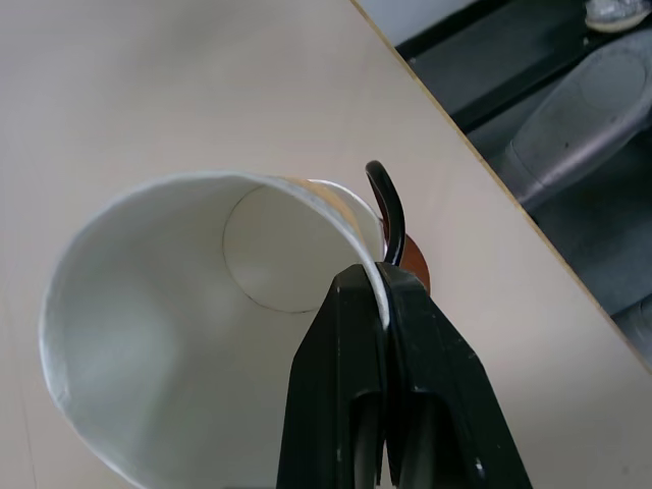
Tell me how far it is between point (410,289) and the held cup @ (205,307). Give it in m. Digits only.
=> 0.083
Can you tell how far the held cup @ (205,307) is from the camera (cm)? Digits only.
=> 13.4
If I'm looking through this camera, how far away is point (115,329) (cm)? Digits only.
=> 9.2
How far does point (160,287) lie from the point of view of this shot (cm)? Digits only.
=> 10.9
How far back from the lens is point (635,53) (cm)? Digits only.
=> 34.1
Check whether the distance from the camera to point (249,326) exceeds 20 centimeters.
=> No
